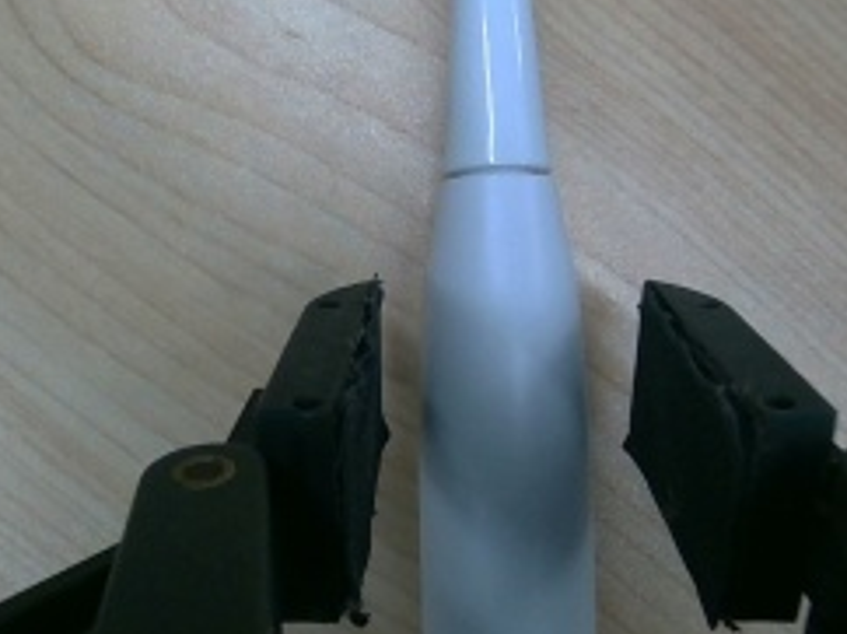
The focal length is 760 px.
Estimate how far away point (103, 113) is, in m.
0.121
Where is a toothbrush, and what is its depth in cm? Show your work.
Position in the image: (505, 530)
Opposite edges: (429, 296), (576, 292)
Apparent span = sqrt((576 - 429)^2 + (296 - 292)^2) = 147 px
True span ≈ 1.8 cm
Depth = focal length * true span / apparent span = 760 * 1.8 / 147 = 9.3 cm
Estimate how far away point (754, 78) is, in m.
0.123
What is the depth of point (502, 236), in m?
0.090
